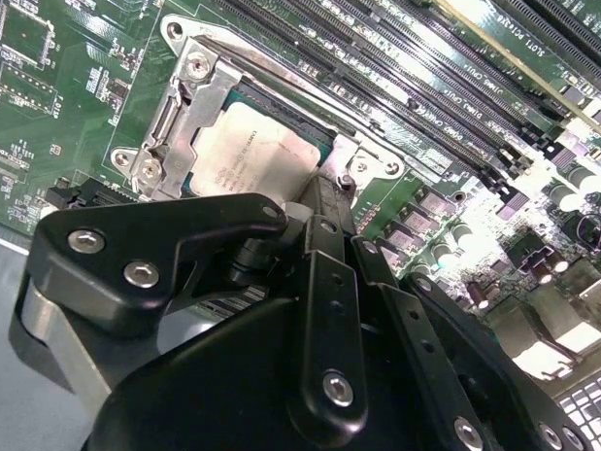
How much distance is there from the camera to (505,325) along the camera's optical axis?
185 millimetres

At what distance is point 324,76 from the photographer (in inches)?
5.39

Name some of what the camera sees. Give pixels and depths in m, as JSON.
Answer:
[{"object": "green board", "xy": [46, 106], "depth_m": 0.147}, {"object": "small shiny cpu", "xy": [251, 157], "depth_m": 0.148}]

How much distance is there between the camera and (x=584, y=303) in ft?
0.560

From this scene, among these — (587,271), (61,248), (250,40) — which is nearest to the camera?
(61,248)

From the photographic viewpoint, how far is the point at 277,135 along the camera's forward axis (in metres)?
0.142

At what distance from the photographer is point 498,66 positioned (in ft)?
0.440

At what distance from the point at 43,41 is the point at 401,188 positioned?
0.481ft

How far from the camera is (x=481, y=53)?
0.132 metres

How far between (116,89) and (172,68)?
0.024 meters

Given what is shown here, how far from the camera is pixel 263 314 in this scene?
0.084 m

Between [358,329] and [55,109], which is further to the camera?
[55,109]

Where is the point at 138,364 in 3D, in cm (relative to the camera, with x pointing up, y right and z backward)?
(-2.5, -2.9, -6.9)

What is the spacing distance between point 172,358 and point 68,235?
3.1 centimetres

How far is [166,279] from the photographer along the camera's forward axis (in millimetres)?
75

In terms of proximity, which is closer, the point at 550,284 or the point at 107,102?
the point at 107,102

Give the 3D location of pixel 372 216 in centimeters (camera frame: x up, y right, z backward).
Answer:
(0.4, 3.2, -16.9)

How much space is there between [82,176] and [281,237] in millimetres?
103
